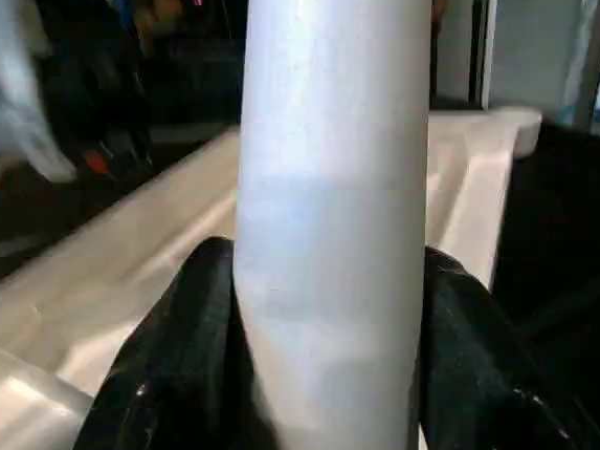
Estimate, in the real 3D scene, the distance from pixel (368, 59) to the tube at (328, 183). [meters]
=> about 0.024 meters
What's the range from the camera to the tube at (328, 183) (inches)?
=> about 2.9 inches
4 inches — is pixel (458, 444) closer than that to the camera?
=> yes
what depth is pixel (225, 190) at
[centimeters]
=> about 47.1 centimeters
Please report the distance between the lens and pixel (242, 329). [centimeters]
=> about 8.0 centimeters
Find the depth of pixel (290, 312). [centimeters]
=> about 7.5 centimeters
